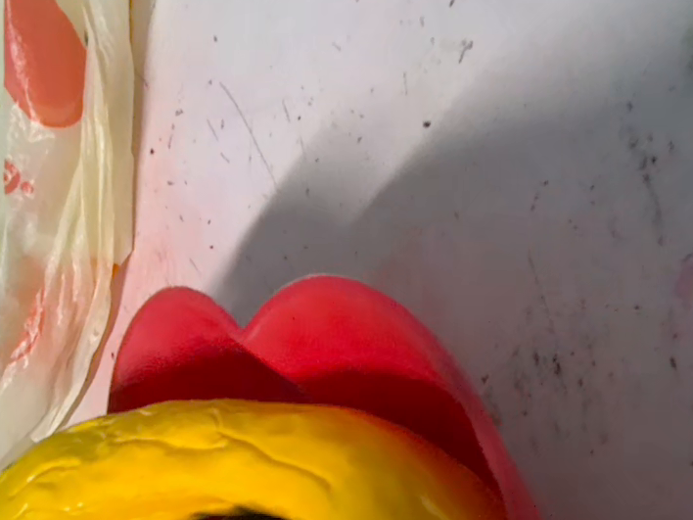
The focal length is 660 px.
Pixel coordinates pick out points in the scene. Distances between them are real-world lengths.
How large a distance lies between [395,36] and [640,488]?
129mm

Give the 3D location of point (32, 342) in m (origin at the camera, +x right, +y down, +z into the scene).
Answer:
(-0.130, 0.035, 0.321)

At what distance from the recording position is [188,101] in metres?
0.287

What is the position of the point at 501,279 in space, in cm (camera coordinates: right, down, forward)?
(3.9, 0.5, 16.0)

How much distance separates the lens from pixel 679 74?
0.125 meters

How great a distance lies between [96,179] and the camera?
0.305 metres

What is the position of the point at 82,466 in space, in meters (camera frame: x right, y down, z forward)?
(-0.052, 0.040, 0.148)

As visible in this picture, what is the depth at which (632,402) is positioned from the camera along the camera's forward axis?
0.430 ft

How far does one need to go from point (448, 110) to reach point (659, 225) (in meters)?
0.067

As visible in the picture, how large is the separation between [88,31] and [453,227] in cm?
19.4

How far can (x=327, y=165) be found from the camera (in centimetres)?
21.5

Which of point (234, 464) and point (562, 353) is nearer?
point (234, 464)

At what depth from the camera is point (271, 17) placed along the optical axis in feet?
0.785

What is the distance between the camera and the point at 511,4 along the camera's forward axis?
15.9cm

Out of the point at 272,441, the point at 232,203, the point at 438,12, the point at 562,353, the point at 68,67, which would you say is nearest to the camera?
the point at 272,441

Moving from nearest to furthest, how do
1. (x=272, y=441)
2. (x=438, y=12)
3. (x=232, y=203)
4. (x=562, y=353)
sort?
(x=272, y=441) → (x=562, y=353) → (x=438, y=12) → (x=232, y=203)

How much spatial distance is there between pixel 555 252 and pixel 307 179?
0.320ft

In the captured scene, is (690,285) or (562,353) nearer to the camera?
(690,285)

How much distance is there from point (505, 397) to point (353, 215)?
73mm

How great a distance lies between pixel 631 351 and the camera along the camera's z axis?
13.2 centimetres

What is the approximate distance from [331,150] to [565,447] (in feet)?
0.369

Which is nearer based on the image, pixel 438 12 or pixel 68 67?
pixel 438 12

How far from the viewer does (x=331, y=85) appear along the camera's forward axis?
8.42 inches
